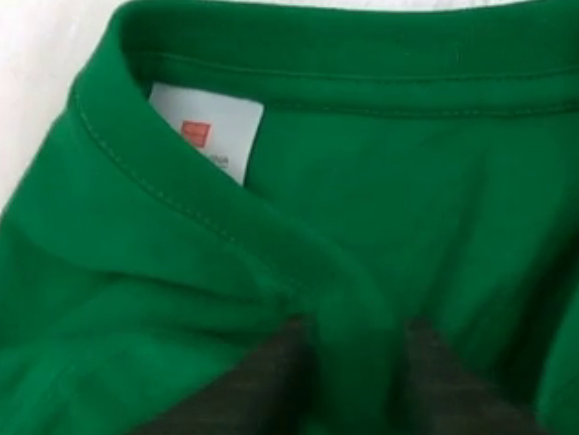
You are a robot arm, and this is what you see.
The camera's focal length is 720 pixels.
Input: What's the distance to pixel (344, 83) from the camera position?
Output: around 7.1 in
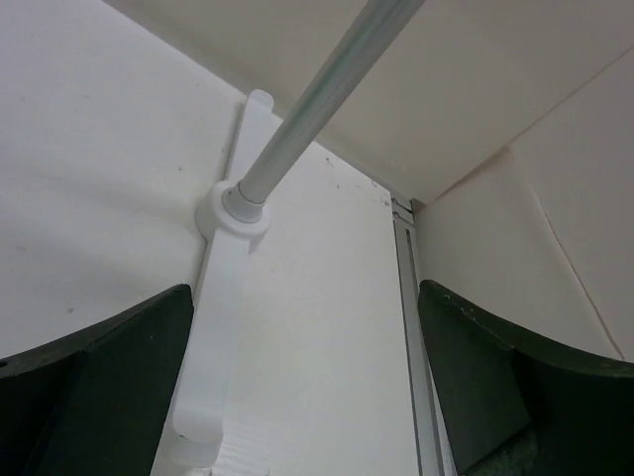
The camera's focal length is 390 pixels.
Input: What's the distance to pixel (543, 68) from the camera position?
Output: around 18.4 in
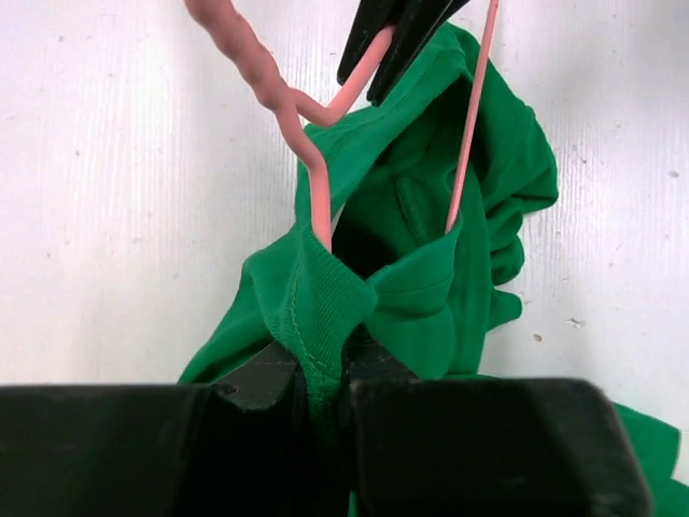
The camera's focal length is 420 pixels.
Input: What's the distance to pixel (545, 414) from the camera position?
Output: around 1.3 in
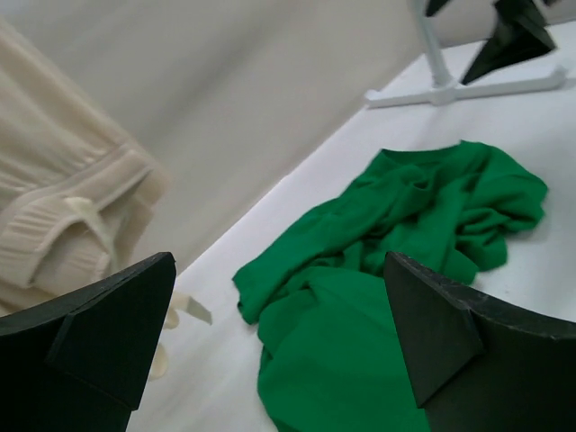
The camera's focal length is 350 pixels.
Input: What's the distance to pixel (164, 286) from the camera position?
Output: around 5.6 in
